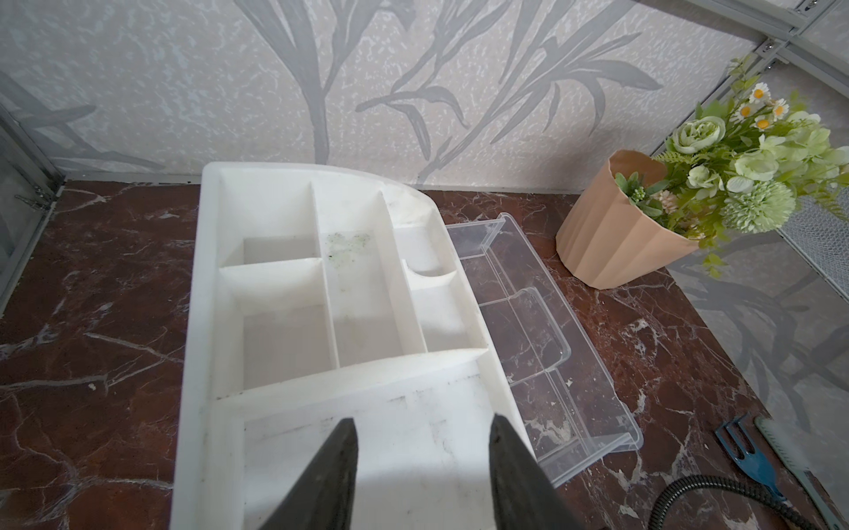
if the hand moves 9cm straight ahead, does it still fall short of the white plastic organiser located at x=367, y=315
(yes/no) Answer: Yes
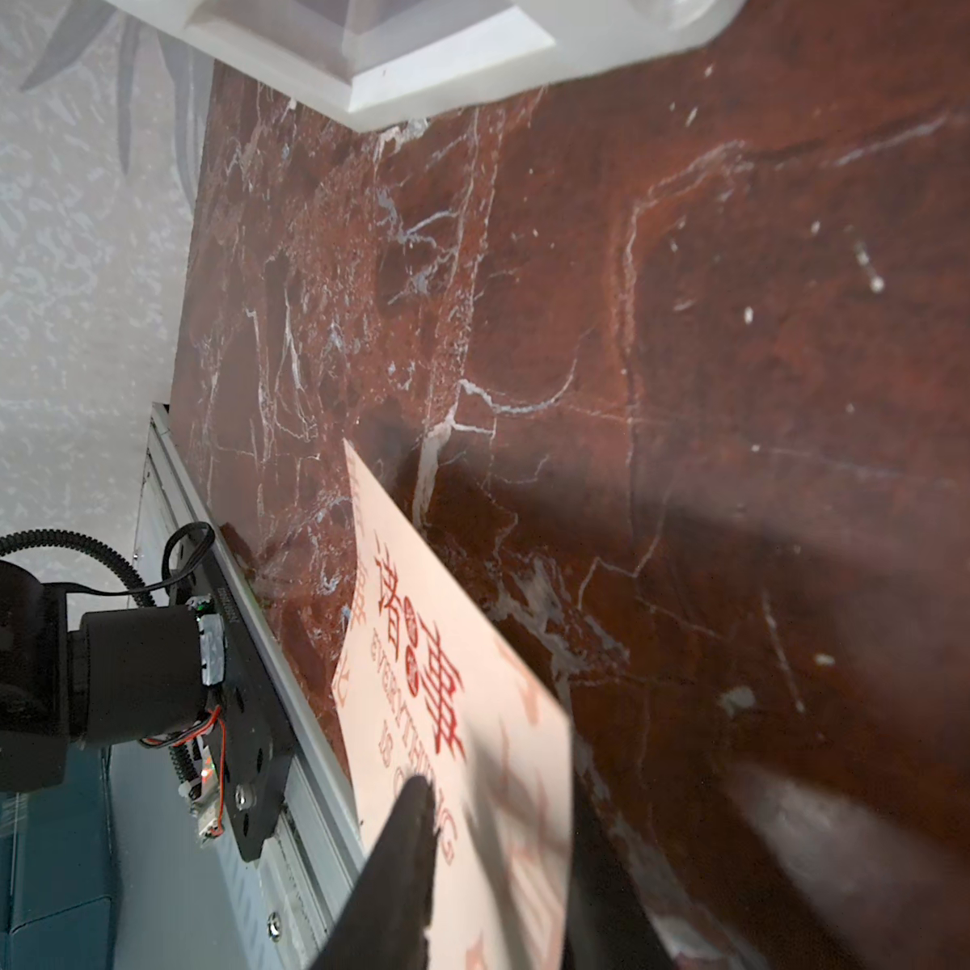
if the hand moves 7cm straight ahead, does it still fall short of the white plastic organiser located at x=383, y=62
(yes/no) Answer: Yes
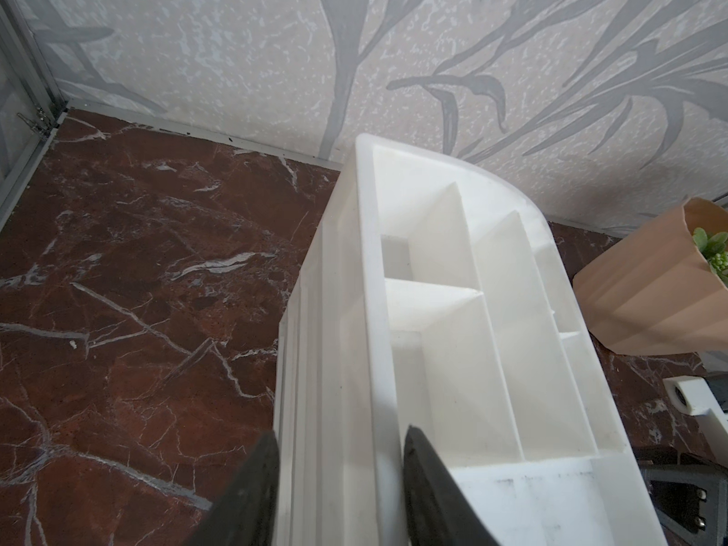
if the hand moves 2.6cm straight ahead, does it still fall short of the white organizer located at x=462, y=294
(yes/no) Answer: Yes
